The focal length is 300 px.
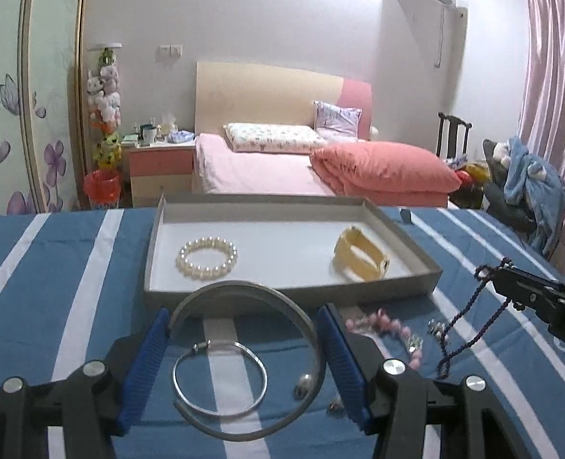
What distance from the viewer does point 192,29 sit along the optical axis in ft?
5.668

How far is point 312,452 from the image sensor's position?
15.8cm

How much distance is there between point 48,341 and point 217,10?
230.4 cm

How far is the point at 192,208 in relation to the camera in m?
0.407

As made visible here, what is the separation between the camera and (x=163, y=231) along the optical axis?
14.50 inches

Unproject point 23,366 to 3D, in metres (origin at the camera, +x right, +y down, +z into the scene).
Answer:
(-0.209, 0.114, 0.153)

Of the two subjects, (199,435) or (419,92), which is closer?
(199,435)

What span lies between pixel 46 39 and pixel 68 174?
3.049ft

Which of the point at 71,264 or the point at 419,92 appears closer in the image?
the point at 71,264

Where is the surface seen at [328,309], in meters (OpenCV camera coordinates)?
(0.018, 0.031, 0.113)

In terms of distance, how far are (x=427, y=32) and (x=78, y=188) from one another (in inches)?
136.97

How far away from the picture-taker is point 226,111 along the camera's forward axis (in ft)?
6.741

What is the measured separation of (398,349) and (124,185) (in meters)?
2.125

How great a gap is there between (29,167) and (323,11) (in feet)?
7.726

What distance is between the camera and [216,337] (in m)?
0.237

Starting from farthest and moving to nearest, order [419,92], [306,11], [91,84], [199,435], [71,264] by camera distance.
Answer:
[419,92] > [306,11] > [91,84] > [71,264] > [199,435]

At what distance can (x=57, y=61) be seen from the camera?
3.837 feet

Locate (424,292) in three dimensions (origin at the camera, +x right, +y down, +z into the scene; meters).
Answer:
(0.175, 0.074, 0.326)

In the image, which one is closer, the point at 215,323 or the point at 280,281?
the point at 215,323

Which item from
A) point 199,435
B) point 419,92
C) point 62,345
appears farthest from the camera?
point 419,92

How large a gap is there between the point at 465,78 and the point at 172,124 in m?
2.924

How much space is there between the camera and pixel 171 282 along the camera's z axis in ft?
0.941

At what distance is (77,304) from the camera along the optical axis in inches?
9.12
